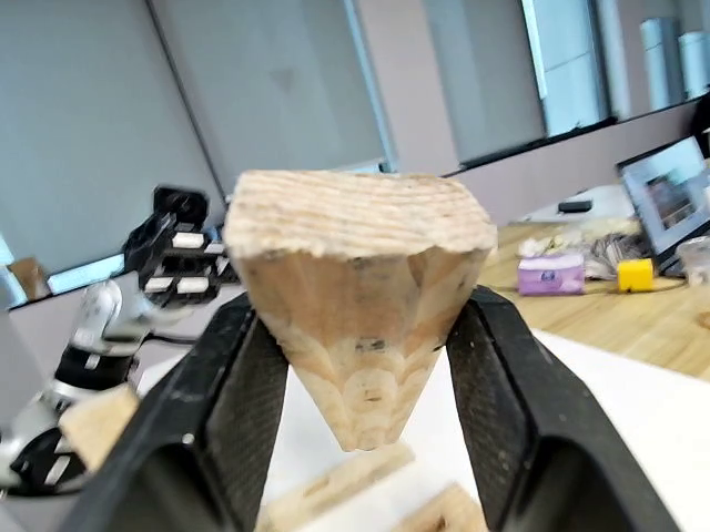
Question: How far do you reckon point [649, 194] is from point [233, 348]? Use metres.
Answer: ~0.881 metres

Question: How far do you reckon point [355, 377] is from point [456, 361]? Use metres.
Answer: ~0.026 metres

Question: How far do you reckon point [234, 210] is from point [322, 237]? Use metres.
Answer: ~0.017 metres

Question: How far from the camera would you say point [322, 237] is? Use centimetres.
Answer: ~5.8 centimetres

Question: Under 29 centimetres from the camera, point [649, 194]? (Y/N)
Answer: N

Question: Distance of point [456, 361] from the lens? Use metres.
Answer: ~0.082 metres

